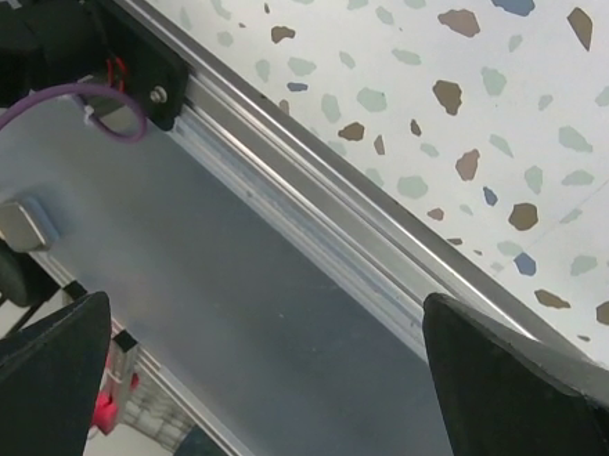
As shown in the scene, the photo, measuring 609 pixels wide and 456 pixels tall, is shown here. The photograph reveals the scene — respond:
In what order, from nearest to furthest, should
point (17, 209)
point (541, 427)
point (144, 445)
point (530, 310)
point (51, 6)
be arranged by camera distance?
point (541, 427), point (530, 310), point (51, 6), point (17, 209), point (144, 445)

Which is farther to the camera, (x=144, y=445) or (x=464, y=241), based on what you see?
(x=144, y=445)

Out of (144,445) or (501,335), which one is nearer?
(501,335)

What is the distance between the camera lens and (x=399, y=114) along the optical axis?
315 mm

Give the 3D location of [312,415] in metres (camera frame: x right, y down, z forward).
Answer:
(0.007, 0.196, 0.566)

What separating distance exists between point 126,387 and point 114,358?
0.129m

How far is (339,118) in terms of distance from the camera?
34.2 cm

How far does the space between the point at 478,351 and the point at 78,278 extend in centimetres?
76.8

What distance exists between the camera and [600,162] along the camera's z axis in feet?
0.866

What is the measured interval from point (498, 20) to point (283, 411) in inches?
18.62

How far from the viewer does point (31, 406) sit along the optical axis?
0.098 metres

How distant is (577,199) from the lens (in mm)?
280

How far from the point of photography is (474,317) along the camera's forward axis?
0.390ft

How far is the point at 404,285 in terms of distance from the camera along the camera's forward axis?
38.4 cm

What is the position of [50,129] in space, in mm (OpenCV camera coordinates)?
(-282, -110, 587)

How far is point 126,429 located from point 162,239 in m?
1.945

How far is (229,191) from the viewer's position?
44.7 cm

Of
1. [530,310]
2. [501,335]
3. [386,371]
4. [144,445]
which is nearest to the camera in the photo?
[501,335]

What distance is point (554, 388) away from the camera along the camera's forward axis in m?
0.081

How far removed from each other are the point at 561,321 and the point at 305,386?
285mm

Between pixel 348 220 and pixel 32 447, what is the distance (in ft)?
0.979

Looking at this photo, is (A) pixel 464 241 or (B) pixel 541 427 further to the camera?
(A) pixel 464 241

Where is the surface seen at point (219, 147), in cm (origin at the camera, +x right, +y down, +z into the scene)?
(-6.7, -6.3, 42.2)
